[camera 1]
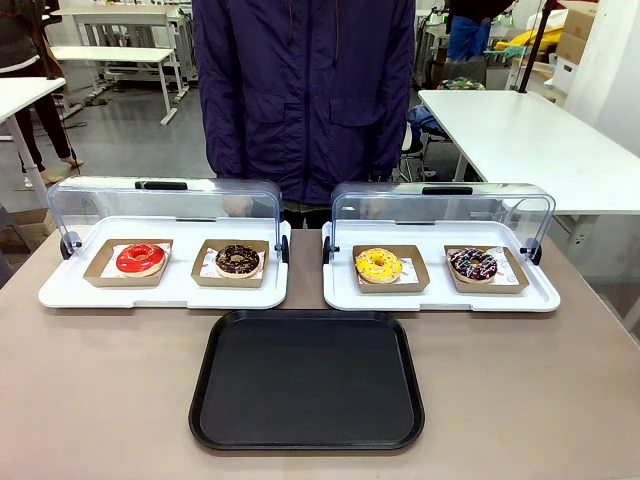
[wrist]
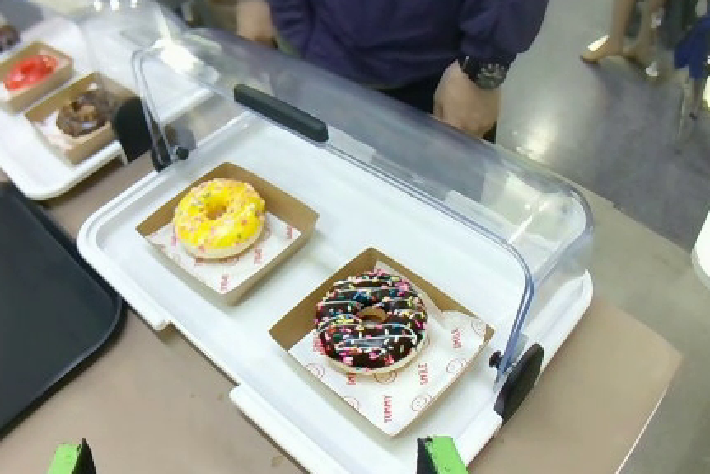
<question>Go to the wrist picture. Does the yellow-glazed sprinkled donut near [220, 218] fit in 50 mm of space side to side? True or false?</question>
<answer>False.</answer>
